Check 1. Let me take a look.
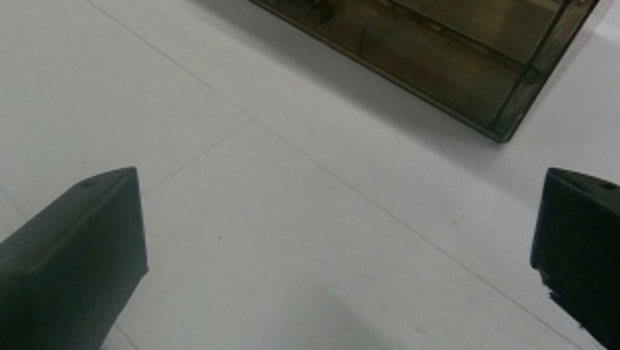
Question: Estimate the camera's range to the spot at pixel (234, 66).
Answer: 8.4 inches.

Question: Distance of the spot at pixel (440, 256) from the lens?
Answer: 6.3 inches.

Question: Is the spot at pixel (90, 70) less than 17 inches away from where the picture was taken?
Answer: Yes.

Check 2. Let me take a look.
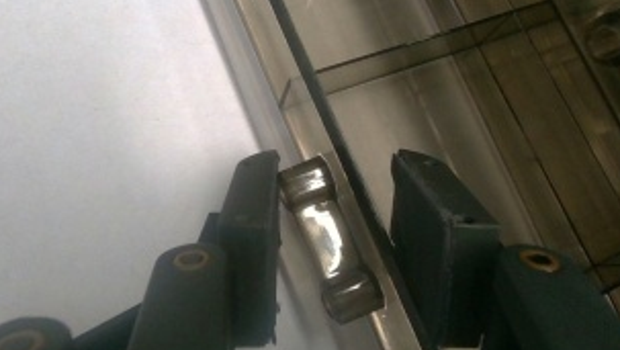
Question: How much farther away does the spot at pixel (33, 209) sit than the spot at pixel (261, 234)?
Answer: 1.4 inches.

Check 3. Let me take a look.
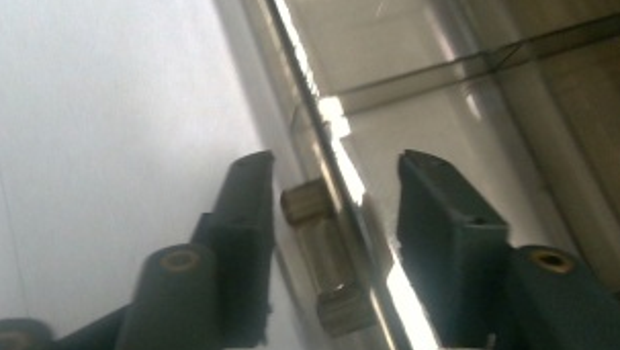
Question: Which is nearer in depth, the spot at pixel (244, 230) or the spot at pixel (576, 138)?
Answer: The spot at pixel (244, 230).

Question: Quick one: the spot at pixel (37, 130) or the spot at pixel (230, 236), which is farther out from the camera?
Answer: The spot at pixel (37, 130).

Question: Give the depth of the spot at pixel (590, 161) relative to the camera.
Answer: 4.6 inches.

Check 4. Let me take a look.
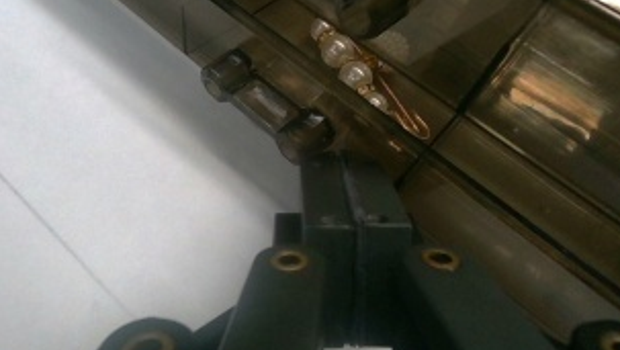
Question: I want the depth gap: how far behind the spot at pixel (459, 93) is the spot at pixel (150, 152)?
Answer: 1.1 inches.

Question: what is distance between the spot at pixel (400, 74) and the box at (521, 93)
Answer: 0.9 inches.

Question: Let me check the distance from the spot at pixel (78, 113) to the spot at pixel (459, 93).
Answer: 3.8 inches.

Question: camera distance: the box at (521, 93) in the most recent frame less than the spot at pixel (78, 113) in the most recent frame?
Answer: Yes.

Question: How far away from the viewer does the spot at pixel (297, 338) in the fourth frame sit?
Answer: 2.1 inches.

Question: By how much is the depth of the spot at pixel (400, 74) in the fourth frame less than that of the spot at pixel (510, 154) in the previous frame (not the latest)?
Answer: 1.7 inches.

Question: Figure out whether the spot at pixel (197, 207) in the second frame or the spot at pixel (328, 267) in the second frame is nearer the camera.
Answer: The spot at pixel (328, 267) in the second frame.

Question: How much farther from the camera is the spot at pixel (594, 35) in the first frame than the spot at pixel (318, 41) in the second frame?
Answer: 5.3 inches.

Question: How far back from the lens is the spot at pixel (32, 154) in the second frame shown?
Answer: 4.2 inches.

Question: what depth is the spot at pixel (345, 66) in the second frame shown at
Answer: 4.3 inches.

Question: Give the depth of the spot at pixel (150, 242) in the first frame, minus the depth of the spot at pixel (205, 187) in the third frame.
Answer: 1.3 inches.

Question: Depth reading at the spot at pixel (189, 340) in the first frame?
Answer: 5.3 inches.

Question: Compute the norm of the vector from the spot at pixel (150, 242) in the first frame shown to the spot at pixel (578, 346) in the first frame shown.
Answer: 5.7 inches.

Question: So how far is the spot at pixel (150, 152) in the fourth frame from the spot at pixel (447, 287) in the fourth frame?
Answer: 3.3 inches.

